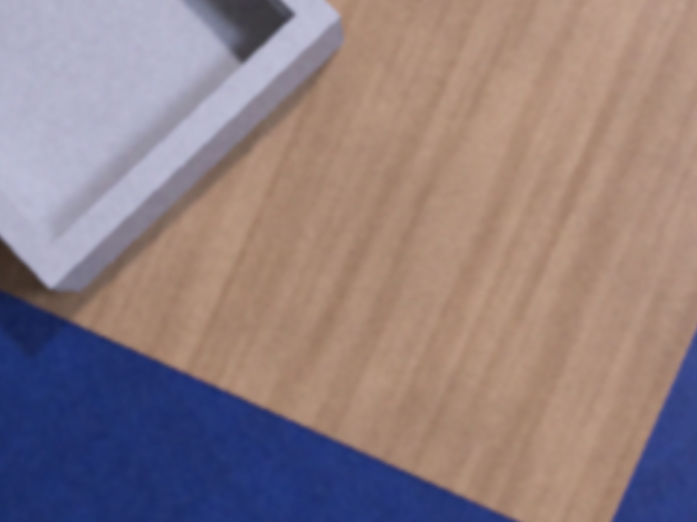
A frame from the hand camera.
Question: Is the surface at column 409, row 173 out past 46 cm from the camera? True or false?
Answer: False

